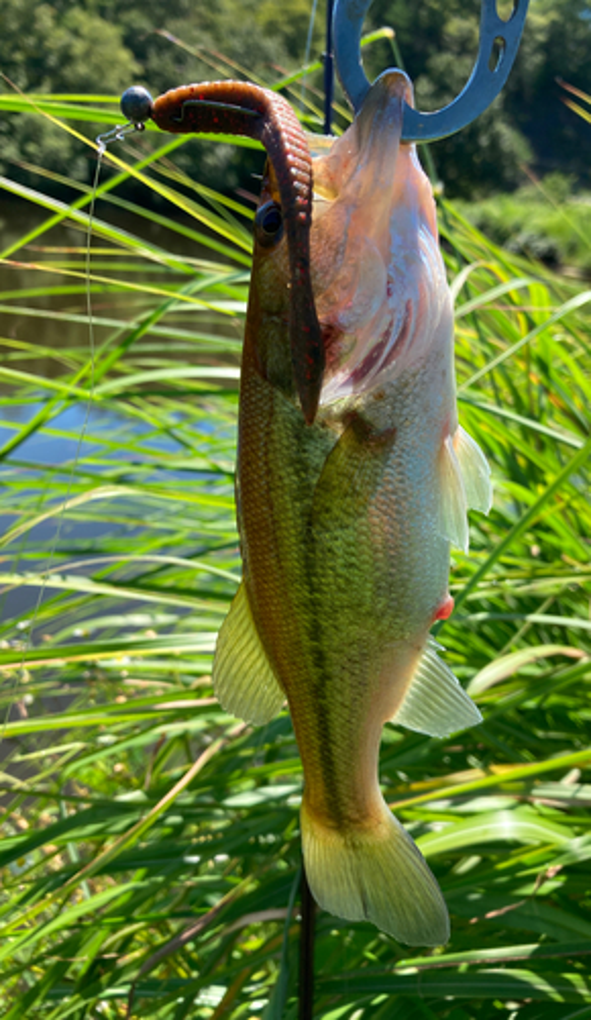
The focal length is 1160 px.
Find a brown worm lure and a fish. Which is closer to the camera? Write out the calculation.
Brown worm lure: at (290, 184), depth ≈ 33.0 cm
Fish: at (353, 506), depth ≈ 39.9 cm
Depths: 33.0 < 39.9
Closer to the camera: brown worm lure
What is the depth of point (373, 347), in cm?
40.5
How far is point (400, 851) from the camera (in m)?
0.416
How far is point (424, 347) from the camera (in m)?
0.408
